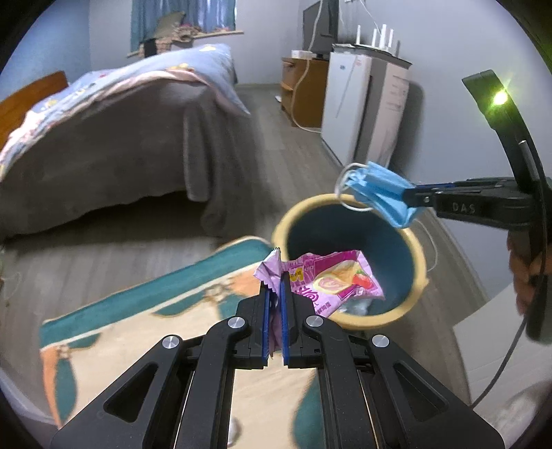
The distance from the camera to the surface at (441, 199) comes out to 12 cm.
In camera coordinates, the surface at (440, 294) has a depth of 52 cm.
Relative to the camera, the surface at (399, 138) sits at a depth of 83 cm.
